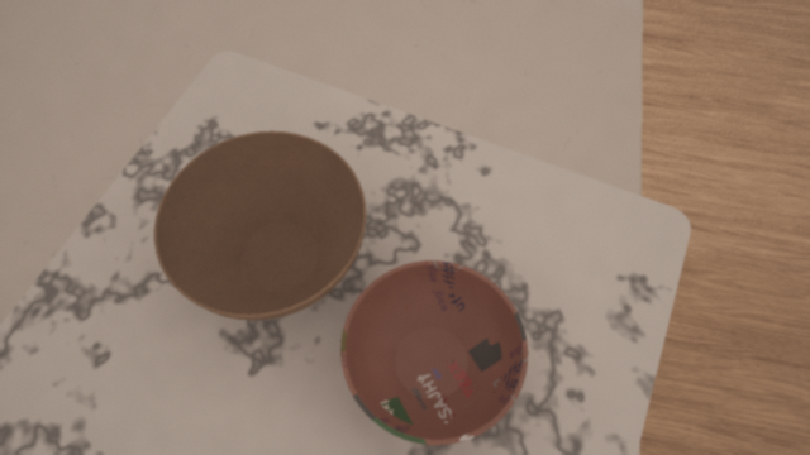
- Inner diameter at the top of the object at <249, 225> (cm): 10.1
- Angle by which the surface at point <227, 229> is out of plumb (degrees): 42
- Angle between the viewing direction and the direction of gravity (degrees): 27
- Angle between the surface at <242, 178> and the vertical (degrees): 32
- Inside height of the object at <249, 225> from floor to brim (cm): 4.8
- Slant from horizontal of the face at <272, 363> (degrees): 0
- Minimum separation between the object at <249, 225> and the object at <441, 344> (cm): 1.2
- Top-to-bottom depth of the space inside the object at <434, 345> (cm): 3.1
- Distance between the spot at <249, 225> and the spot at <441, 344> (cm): 12.9
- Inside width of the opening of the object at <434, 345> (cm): 8.4
